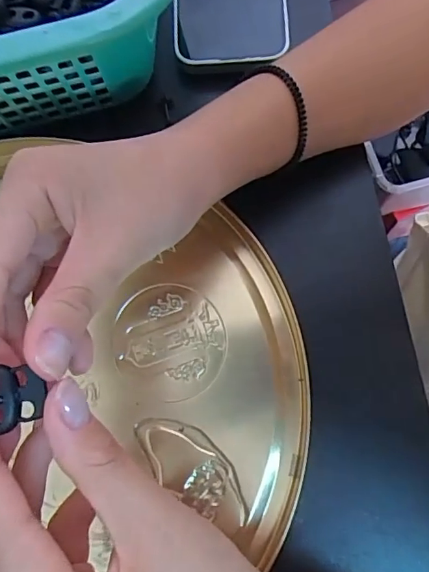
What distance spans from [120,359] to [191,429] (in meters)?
0.054

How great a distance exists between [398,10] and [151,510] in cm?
28.4

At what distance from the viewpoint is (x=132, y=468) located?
0.163 meters

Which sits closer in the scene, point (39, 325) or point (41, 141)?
point (39, 325)

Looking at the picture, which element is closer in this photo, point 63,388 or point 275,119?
point 63,388

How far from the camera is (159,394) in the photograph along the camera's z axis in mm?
269

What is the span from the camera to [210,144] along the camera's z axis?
0.718 ft

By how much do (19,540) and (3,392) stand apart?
0.144ft

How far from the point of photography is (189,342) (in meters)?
0.274

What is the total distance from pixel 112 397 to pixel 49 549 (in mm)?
123

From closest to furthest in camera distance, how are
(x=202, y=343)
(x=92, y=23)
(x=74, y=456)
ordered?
(x=74, y=456) → (x=92, y=23) → (x=202, y=343)

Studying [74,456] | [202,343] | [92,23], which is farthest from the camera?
[202,343]

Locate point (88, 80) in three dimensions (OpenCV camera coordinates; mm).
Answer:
(-68, -111, 264)

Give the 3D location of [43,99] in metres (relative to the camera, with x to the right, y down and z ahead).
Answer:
(-0.095, -0.104, 0.273)

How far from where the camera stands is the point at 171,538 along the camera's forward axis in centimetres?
16.1

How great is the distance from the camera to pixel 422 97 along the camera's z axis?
0.941ft

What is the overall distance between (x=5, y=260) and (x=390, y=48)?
0.791 ft

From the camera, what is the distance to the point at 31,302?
20.8 cm

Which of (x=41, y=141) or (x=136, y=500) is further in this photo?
(x=41, y=141)

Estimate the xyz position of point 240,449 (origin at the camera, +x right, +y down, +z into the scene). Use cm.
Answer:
(2.0, 12.5, 37.9)

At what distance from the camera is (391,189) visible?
1.898 feet

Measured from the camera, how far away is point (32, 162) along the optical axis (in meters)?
0.175
